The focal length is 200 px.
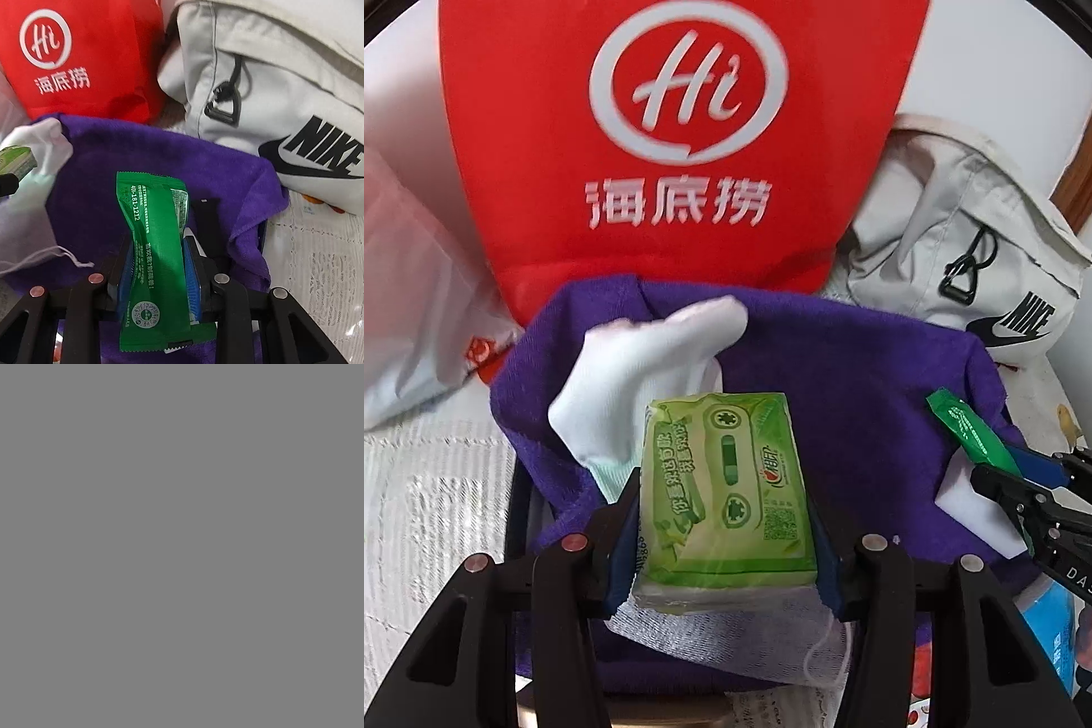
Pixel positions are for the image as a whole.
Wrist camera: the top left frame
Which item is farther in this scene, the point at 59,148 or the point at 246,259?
the point at 59,148

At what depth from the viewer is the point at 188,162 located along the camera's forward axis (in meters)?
0.206

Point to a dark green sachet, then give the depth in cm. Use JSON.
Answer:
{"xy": [155, 261], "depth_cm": 9.7}

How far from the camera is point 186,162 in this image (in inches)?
8.10

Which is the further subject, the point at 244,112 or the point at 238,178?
the point at 238,178

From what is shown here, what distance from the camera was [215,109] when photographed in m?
0.170

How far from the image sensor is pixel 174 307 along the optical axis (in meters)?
0.083

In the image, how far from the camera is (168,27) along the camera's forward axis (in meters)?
0.188

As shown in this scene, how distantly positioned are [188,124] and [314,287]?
0.219 m

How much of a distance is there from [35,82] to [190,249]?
0.287 metres

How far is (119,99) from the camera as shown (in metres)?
0.212

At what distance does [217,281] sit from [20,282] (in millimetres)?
166

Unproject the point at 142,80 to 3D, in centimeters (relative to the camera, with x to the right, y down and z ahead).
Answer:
(-4.1, -11.5, 19.8)

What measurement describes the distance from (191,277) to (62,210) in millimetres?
167

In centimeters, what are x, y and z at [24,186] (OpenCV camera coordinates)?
(-19.2, 0.4, 18.5)

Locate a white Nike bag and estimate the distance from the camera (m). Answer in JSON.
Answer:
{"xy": [298, 102], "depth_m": 0.132}

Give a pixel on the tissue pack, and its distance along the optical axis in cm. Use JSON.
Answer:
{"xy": [8, 163], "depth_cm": 12.4}

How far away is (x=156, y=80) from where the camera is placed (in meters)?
0.220

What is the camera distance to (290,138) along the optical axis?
15.1cm

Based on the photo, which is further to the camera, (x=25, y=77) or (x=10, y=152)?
(x=25, y=77)

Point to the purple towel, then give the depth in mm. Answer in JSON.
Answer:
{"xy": [97, 182], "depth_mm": 205}
